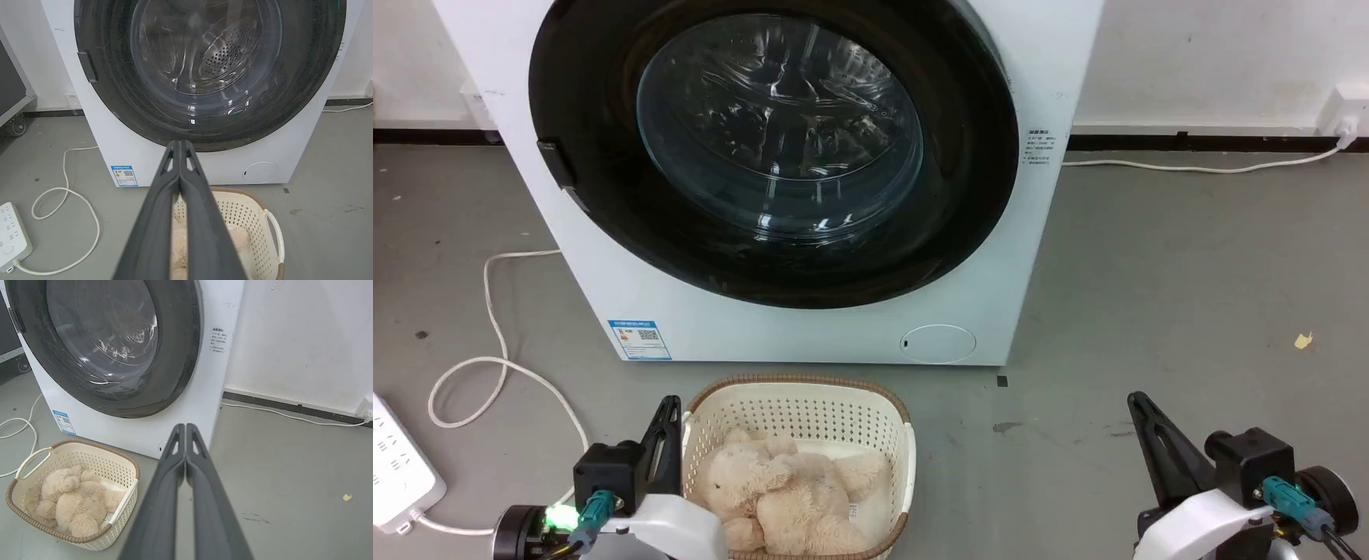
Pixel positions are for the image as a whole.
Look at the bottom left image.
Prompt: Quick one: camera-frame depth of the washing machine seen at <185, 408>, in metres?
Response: 0.51 m or so.

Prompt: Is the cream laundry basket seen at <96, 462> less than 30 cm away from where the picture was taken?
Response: No.

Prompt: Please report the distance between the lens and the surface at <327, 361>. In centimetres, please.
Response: It's about 83 cm away.

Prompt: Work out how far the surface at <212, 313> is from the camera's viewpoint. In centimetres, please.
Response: Somewhere near 35 cm.

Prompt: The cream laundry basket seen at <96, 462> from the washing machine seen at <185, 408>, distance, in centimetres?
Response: About 34 cm apart.

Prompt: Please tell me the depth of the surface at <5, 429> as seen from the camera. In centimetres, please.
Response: Approximately 79 cm.

